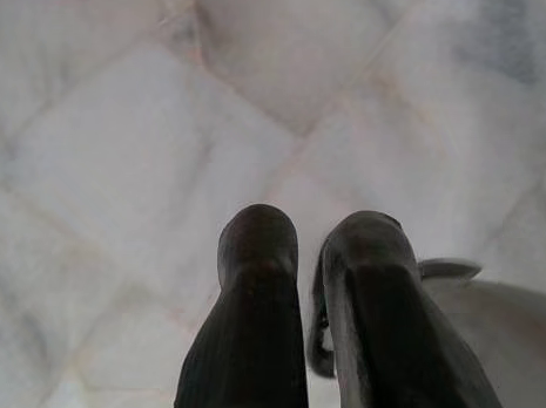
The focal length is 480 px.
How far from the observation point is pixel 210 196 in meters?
0.650

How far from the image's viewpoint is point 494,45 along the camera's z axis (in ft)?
2.117

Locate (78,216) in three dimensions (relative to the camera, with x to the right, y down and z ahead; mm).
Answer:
(-269, 17, 659)

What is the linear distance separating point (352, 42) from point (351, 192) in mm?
204

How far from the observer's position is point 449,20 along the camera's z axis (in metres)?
0.649

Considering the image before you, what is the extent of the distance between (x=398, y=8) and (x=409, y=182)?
237 millimetres

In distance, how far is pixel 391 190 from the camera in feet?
2.106

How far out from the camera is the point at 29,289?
0.659 meters

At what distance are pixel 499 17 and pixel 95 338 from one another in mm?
703

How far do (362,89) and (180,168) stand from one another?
10.57 inches

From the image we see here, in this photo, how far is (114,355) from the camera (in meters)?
0.649

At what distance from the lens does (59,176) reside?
0.662 meters

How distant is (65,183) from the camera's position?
26.04 inches

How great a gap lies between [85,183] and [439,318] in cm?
66.1

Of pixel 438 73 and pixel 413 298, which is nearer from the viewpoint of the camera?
pixel 413 298

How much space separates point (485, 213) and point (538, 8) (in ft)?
0.939

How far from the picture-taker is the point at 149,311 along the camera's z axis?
0.649 metres

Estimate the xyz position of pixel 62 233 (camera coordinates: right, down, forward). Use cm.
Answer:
(-29.0, 4.2, 65.9)

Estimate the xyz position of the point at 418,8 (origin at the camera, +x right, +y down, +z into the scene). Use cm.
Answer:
(19.7, -26.5, 65.1)

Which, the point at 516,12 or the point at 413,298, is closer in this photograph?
the point at 413,298

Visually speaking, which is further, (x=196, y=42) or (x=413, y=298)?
(x=196, y=42)
